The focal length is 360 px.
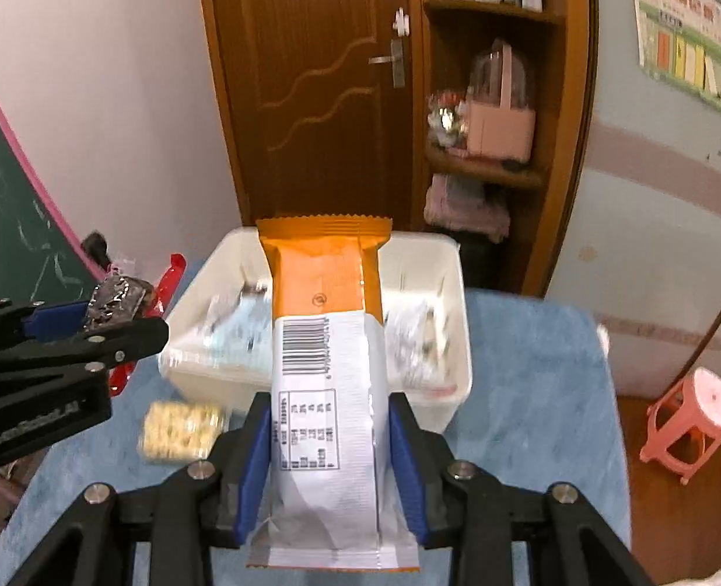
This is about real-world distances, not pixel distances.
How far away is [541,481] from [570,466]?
0.041m

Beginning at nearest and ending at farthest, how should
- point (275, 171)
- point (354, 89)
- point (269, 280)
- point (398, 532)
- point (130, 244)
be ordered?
1. point (398, 532)
2. point (269, 280)
3. point (130, 244)
4. point (354, 89)
5. point (275, 171)

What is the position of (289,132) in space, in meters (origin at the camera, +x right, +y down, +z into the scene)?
(-0.295, -0.701, 1.420)

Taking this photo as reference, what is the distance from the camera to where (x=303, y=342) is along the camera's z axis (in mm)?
111

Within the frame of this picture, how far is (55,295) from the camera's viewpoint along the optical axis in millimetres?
541

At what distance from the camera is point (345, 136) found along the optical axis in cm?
138.6

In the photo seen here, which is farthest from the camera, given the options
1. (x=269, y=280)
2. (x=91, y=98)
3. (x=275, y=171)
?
(x=275, y=171)

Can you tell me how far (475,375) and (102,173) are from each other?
44.97 inches

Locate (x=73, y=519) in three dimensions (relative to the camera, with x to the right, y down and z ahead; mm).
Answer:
(-61, 49, 46)

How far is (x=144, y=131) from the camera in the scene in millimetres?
987

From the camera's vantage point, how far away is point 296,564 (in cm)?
7.9

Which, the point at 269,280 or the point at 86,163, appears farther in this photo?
the point at 86,163

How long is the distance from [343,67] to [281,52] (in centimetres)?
26.9

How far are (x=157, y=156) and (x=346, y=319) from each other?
4.317 ft

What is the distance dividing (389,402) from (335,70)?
1430 millimetres

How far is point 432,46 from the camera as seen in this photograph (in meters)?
1.051

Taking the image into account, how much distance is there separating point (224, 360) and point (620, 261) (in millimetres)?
951

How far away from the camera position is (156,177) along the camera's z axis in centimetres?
109.9

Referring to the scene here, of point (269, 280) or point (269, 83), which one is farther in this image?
point (269, 83)

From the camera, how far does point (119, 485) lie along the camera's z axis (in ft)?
0.897

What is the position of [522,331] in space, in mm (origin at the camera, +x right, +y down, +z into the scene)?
(217, 49, 440)

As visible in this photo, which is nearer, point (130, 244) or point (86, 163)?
point (86, 163)

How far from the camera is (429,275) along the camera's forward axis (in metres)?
0.485
